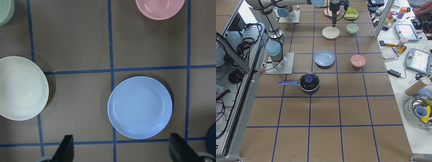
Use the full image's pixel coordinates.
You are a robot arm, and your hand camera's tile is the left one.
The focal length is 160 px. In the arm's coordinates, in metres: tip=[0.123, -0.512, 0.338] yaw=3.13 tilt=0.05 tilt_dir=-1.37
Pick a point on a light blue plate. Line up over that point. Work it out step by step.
Light blue plate: at (140, 107)
Spot straight below the gripper: (114, 93)
Gap right in the picture ≈ 0.084 m
Gap up in the picture ≈ -0.050 m
Picture right, in the arm's axes = (cos(yaw), sin(yaw)) = (cos(3.13), sin(3.13)) = (-1.000, 0.012)
Picture up, in the arm's axes = (-sin(yaw), cos(yaw)) = (-0.012, -1.000)
Move = gap right × picture right + gap up × picture up = 0.084 × (-1.000, 0.012) + (-0.050) × (-0.012, -1.000) = (-0.083, 0.051) m
New position = tip + move = (0.123, -0.512) + (-0.083, 0.051) = (0.040, -0.461) m
Length of the move = √((-0.083)² + 0.051²) = 0.097 m
Lined up already (within 0.02 m)? 0.097 ≥ 0.02, so no
